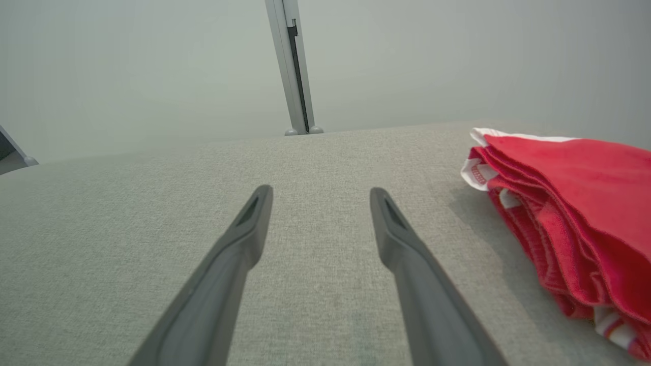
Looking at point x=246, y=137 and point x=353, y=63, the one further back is point x=246, y=137.
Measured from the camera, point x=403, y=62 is 58.0 centimeters away.
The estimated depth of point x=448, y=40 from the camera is 54.5 centimeters.
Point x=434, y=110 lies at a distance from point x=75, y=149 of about 111.5 centimeters.
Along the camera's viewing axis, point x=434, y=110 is 63.7 centimeters out.
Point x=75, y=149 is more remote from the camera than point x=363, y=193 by 54.7 centimeters.
